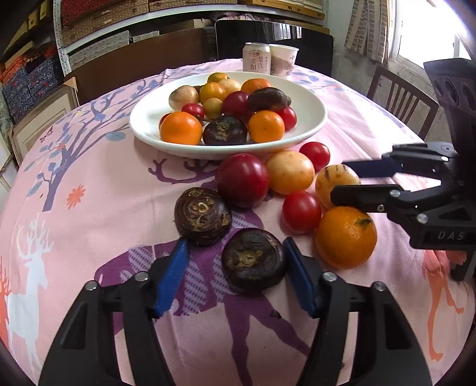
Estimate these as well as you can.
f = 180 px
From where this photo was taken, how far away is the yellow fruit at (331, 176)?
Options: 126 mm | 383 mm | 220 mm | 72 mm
126 mm
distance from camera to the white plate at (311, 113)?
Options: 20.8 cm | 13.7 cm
20.8 cm
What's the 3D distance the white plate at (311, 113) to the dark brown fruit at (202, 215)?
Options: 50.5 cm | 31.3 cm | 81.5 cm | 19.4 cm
19.4 cm
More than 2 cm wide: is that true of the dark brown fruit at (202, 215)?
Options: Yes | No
Yes
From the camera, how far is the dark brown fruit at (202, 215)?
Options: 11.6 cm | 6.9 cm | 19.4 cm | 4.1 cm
11.6 cm
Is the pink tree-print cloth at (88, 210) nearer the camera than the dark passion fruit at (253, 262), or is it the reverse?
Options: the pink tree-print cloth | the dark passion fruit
the dark passion fruit
